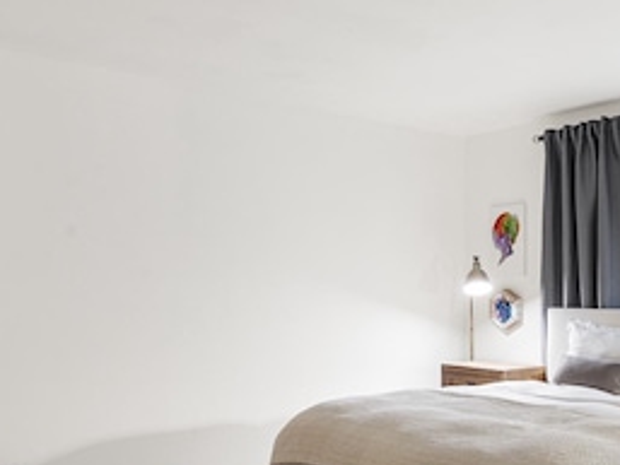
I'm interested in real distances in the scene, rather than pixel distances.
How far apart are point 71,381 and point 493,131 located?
3.36 metres

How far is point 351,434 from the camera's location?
3.00 metres

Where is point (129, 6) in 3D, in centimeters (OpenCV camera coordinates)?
(-74, -94, 343)

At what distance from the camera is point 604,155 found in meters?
4.61

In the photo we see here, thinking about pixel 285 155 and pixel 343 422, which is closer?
pixel 343 422

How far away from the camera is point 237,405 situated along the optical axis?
4.60 m

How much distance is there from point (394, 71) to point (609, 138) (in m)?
1.48

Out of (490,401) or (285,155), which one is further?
(285,155)

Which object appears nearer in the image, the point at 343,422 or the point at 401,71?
the point at 343,422

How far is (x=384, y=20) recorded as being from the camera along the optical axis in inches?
137

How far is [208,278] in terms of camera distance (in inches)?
179

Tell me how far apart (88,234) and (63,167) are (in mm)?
363

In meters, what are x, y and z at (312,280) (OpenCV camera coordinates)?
(0.03, 0.33, 4.96)

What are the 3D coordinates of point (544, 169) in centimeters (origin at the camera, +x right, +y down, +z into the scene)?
(161, -42, 512)

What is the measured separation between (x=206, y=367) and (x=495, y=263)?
2.26 metres

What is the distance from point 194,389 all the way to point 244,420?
40 cm

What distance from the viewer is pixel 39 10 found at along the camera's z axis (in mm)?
3524

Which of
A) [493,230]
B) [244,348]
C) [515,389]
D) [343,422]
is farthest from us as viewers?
[493,230]

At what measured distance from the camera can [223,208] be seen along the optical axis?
4.65 meters

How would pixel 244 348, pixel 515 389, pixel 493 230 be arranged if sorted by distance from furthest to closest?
pixel 493 230 → pixel 244 348 → pixel 515 389

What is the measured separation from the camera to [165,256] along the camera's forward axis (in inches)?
174

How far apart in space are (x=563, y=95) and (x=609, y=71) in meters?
0.51

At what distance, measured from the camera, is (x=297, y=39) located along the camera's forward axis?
12.4 ft
